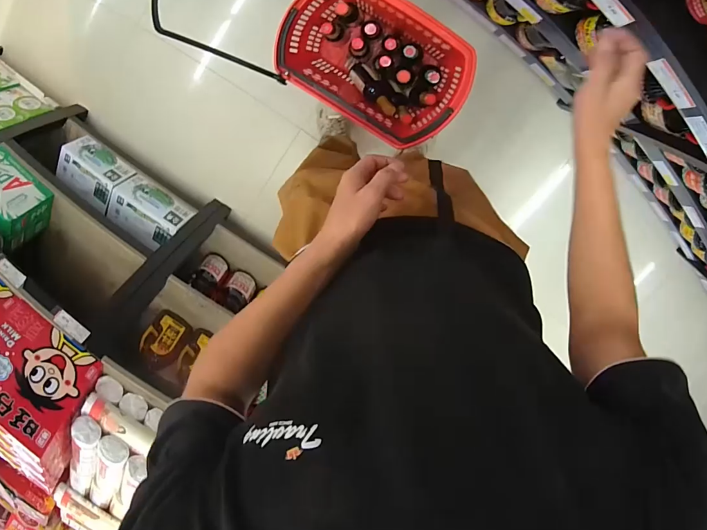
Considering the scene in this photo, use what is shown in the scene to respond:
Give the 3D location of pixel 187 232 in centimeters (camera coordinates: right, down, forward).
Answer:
(-50.3, -9.5, 112.5)

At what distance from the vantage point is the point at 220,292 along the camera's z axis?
4.032 ft

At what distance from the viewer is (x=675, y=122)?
53.8cm

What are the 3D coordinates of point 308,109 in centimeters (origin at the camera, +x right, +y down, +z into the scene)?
(-15.1, -49.5, 119.8)

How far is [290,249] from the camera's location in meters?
0.58

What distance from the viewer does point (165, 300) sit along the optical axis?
99.4 centimetres

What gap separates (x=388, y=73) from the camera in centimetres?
101.2

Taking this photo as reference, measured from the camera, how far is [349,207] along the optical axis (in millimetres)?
437

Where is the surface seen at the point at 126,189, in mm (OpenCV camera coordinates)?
(-736, -235, 1113)

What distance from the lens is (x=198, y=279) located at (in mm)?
1198

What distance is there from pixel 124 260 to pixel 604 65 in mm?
1077

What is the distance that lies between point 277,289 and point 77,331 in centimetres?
58.6

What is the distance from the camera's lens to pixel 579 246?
0.39 metres

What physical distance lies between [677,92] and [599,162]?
24.4 centimetres

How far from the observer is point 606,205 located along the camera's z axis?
0.36 meters

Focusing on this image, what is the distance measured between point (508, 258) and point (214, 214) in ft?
3.47
